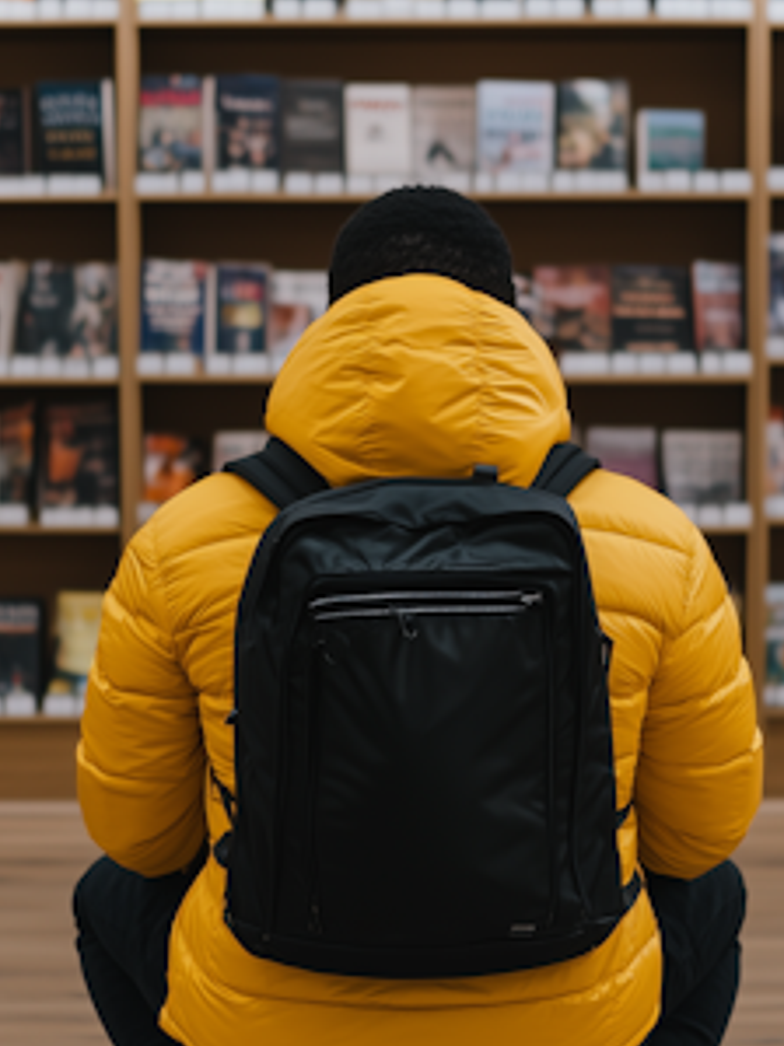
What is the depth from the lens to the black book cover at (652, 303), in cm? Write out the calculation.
Edges: (652, 265), (652, 352)
Real size across the line of sight ≈ 20.2 cm
Size in the image = 352 - 265 = 87 px
Focal length ≈ 1770 px
Distance from the camera = focal length * real size / size in the image = 1770 * 20.2 / 87 = 411.0 cm
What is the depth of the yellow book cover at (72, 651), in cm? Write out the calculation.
Edges: (79, 590), (71, 696)
Real size across the line of sight ≈ 24.9 cm
Size in the image = sqrt((79 - 71)^2 + (696 - 590)^2) = 106 px
Distance from the camera = focal length * real size / size in the image = 1770 * 24.9 / 106 = 415.8 cm
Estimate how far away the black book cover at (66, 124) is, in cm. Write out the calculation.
Edges: (71, 80), (71, 176)
Real size across the line of sight ≈ 21.8 cm
Size in the image = 176 - 80 = 96 px
Distance from the camera = focal length * real size / size in the image = 1770 * 21.8 / 96 = 401.9 cm
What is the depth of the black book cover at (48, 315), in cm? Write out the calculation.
Edges: (47, 260), (42, 356)
Real size across the line of sight ≈ 22.1 cm
Size in the image = sqrt((47 - 42)^2 + (356 - 260)^2) = 96 px
Distance from the camera = focal length * real size / size in the image = 1770 * 22.1 / 96 = 407.5 cm
